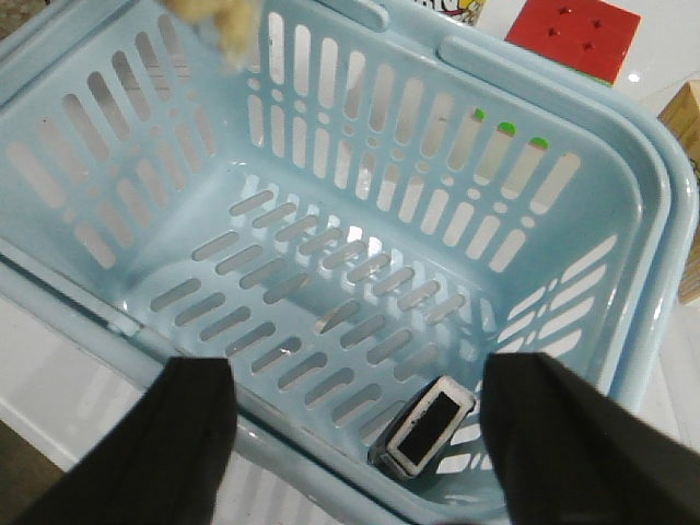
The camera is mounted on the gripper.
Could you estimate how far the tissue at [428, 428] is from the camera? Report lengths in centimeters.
about 29.5 cm
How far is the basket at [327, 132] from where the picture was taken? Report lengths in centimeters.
about 38.0 cm
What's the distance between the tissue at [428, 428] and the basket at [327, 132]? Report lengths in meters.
about 0.207 m
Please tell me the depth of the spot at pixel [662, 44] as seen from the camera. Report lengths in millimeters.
about 556 mm
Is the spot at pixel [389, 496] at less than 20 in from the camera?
yes
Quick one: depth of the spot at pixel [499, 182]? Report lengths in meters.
about 0.329 m
